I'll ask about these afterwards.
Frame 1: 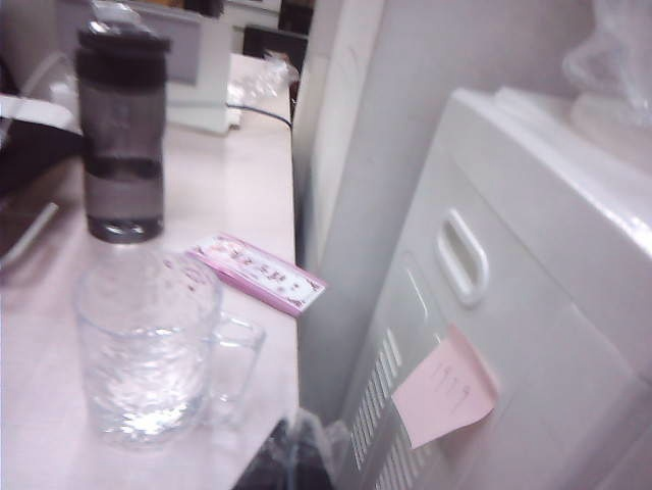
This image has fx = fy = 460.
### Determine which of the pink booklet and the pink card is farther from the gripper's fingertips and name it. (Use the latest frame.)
the pink booklet

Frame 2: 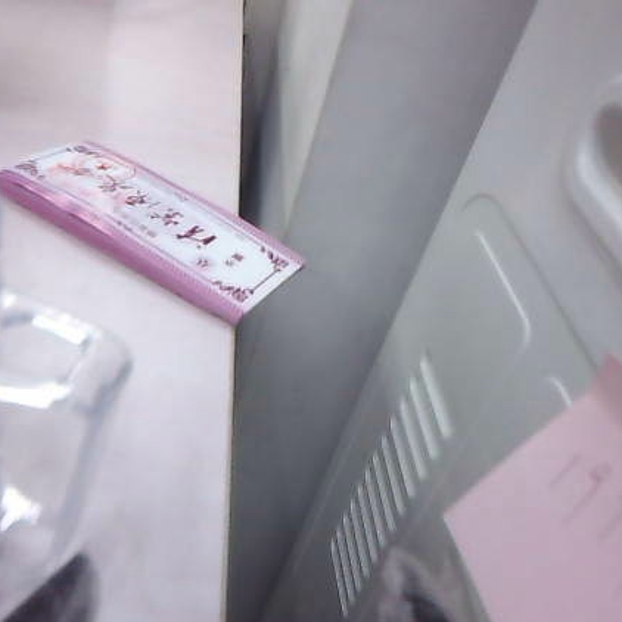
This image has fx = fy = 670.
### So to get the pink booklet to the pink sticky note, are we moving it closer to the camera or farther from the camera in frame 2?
closer

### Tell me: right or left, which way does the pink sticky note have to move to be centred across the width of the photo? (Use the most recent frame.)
left

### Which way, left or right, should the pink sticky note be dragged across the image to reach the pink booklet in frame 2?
left

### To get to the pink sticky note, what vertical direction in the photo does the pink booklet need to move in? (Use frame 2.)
down

